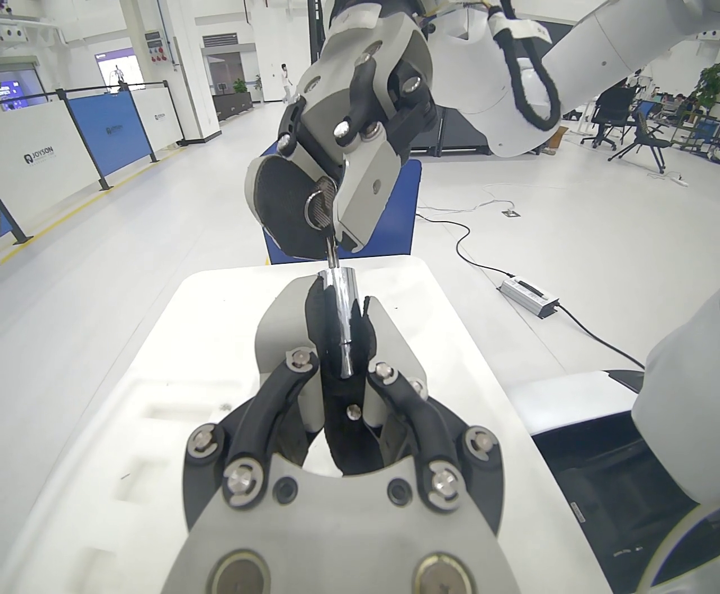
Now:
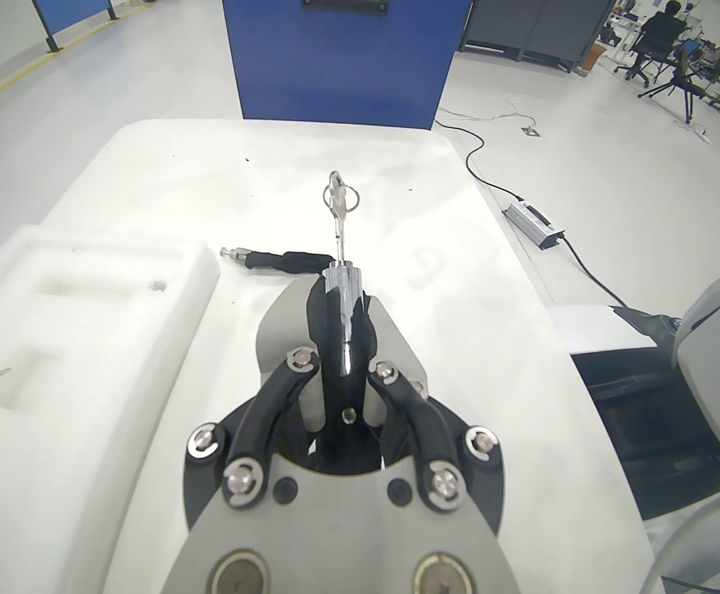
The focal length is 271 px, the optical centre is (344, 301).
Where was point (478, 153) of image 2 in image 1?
[466, 240]
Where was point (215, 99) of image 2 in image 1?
[241, 223]
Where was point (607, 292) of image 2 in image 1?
[616, 351]
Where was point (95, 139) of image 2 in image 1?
[143, 263]
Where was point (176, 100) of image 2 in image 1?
[210, 227]
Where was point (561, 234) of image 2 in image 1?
[556, 302]
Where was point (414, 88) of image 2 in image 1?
[392, 228]
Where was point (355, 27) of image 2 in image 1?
hidden
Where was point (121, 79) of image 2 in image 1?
[164, 212]
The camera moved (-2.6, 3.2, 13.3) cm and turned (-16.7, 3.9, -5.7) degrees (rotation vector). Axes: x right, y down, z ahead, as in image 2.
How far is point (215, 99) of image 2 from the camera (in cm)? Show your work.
Same point in image 1: (241, 223)
Lens distortion: too large to triangulate
Depth ≈ 183.4 cm
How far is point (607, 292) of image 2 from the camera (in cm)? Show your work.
Same point in image 1: (616, 351)
Lens distortion: too large to triangulate
Depth ≈ 116.0 cm
